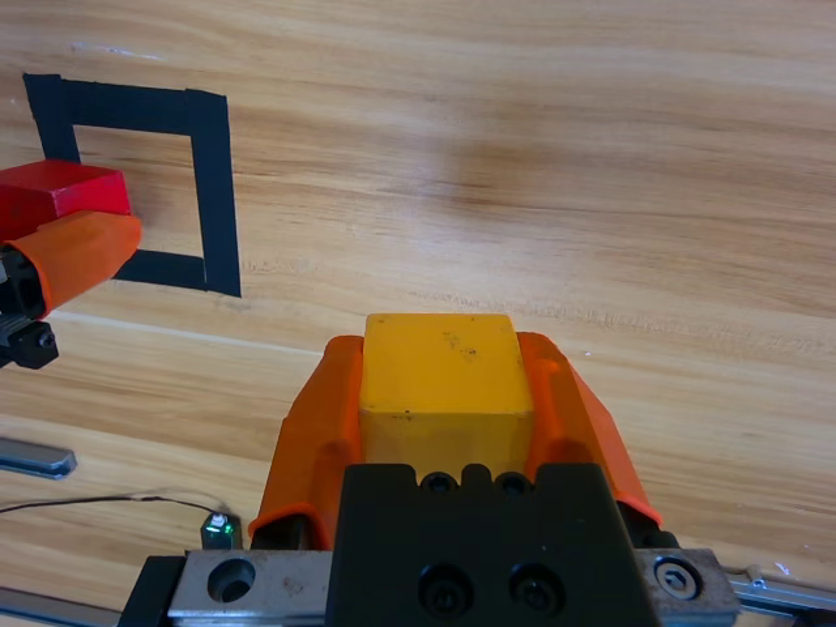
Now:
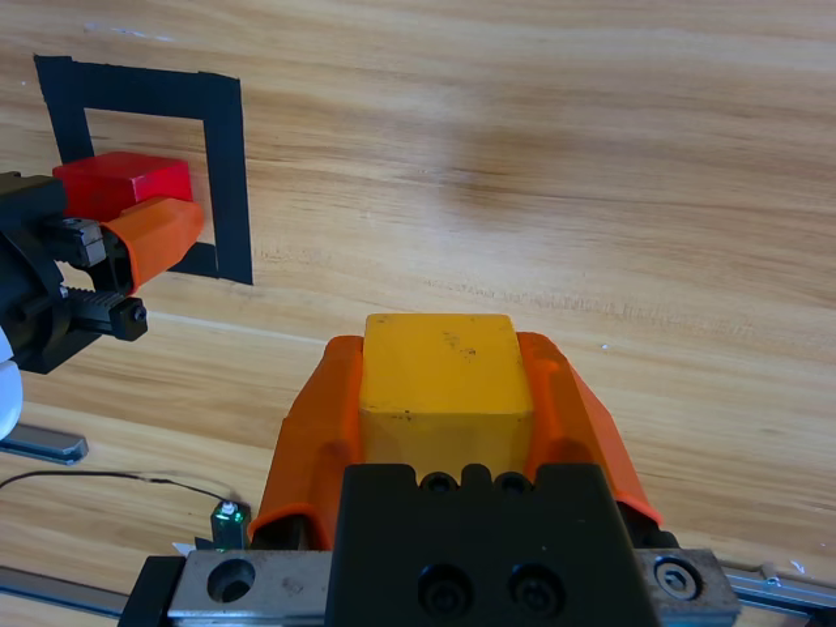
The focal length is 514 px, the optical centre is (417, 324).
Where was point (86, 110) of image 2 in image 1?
[75, 126]
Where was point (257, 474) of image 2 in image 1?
[248, 486]
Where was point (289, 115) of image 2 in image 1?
[275, 131]
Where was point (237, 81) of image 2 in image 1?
[223, 98]
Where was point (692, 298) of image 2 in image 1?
[671, 305]
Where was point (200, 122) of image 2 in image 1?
[187, 137]
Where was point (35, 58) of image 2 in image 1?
[25, 76]
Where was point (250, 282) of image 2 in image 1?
[238, 294]
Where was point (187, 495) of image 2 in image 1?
[177, 509]
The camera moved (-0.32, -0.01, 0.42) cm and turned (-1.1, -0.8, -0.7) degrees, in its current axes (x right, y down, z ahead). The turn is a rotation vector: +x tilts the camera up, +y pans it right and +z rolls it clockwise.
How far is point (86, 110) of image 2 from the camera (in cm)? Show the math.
In image 1: (75, 126)
Lens distortion: small
Corrected for the turn = (75, 126) rotated by (1.1, 0.8, 0.7) degrees = (85, 112)
Shift in y = 112 - 110 = 2 px, too small to triangulate
Depth ≈ 24.6 cm
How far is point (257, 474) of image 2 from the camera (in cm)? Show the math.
In image 1: (248, 486)
Lens distortion: small
Corrected for the turn = (248, 486) rotated by (1.1, 0.8, 0.7) degrees = (255, 473)
Shift in x = 255 - 257 = -2 px, too small to triangulate
Depth ≈ 35.0 cm
